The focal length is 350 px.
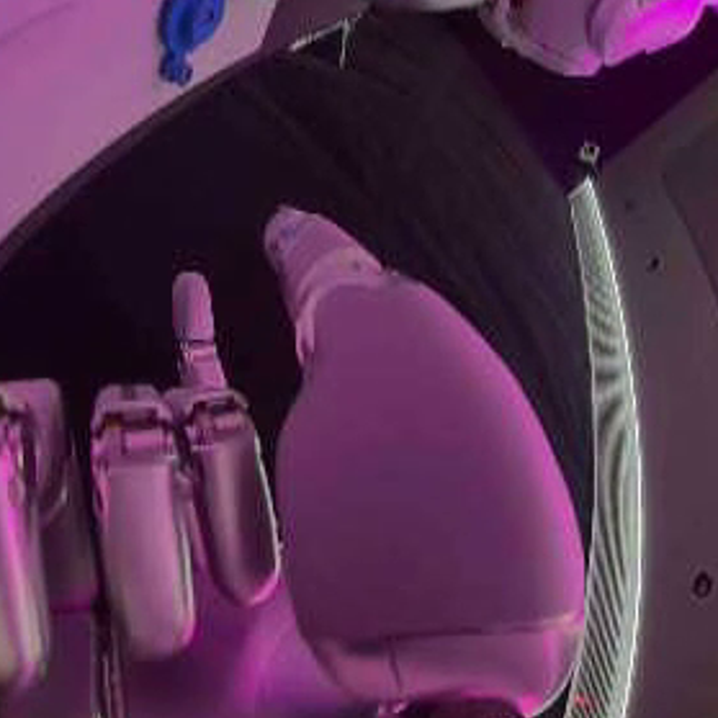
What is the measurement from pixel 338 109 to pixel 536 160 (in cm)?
168.2

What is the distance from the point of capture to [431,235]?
42.30 inches

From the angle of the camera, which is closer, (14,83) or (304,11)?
(14,83)

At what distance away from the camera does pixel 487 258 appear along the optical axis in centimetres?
124.3

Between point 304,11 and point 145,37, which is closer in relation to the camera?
point 145,37

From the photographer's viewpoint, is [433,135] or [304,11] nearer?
[304,11]

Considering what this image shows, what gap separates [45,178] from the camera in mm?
150

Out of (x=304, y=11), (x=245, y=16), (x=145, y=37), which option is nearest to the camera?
(x=145, y=37)

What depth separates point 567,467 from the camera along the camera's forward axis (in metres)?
1.221

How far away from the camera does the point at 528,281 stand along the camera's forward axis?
1406mm

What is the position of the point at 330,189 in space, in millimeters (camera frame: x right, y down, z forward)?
(-66, -356, 869)

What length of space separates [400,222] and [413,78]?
778 mm

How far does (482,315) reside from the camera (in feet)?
3.698

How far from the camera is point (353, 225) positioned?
34.76 inches

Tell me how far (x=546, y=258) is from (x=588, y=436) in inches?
27.53

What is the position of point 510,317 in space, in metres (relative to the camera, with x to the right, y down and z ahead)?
(0.561, -0.117, 1.232)

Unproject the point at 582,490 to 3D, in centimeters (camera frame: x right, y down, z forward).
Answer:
(95.0, 42.8, 128.4)

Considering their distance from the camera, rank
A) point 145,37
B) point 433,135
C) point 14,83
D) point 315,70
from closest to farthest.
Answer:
point 14,83 < point 145,37 < point 315,70 < point 433,135

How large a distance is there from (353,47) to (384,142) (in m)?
0.435

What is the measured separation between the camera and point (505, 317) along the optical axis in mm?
1210

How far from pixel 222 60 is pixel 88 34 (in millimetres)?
183

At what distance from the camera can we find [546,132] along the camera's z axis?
7.072 feet

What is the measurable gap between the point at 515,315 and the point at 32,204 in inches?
54.12
